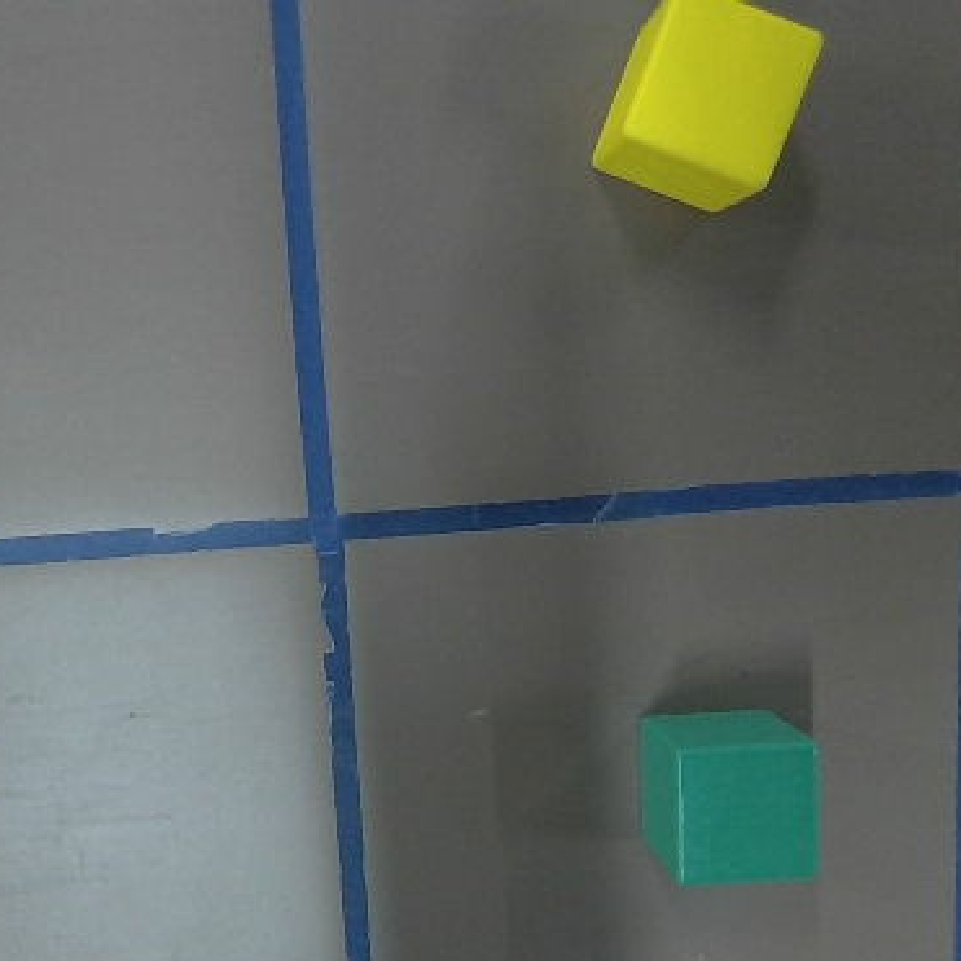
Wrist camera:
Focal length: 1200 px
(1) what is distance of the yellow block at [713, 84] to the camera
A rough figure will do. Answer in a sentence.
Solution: The distance between the lens and the yellow block at [713, 84] is 0.37 metres.
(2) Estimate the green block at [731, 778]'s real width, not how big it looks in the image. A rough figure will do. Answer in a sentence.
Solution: The physical width of the green block at [731, 778] comes out to 0.06 metres.
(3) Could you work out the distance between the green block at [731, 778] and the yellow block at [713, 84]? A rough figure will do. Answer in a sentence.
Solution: The distance of the green block at [731, 778] from the yellow block at [713, 84] is about 0.22 metres.
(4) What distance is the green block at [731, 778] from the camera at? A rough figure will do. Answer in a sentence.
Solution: Relative to the camera, the green block at [731, 778] sits at a depth of 0.41 metres.
